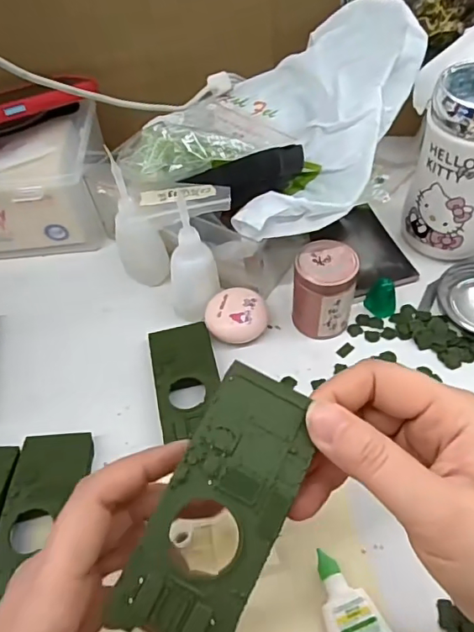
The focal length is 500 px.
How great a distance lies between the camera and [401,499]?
17.6 centimetres

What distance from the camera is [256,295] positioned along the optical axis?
0.39 m

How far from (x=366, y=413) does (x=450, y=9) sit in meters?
0.47

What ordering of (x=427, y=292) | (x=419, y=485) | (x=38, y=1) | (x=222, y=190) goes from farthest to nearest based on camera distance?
(x=38, y=1) > (x=427, y=292) > (x=222, y=190) > (x=419, y=485)

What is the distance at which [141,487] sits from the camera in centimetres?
20.2

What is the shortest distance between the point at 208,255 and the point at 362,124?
0.507 ft

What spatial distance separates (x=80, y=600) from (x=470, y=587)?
13.7cm

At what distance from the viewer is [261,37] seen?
1.774 ft

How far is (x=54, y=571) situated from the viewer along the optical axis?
174 millimetres

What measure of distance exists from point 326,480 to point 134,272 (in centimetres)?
27.5

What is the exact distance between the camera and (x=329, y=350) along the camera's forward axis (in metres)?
0.38

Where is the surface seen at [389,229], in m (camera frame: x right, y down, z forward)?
(0.138, -0.079, 0.450)

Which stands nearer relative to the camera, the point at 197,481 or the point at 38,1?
the point at 197,481

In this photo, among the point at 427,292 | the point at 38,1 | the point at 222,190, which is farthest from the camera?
the point at 38,1

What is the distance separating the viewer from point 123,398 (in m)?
0.37

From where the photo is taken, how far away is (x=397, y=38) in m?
0.39

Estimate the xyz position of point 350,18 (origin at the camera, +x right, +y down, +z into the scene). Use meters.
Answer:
(0.093, -0.244, 0.409)

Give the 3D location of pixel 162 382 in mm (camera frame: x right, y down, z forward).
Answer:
(-53, 47, 353)

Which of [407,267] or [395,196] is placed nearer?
[407,267]

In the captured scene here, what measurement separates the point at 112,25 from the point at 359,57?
0.26m

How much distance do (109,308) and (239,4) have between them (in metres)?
0.35

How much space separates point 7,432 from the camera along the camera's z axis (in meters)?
0.34

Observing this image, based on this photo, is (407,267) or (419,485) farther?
(407,267)
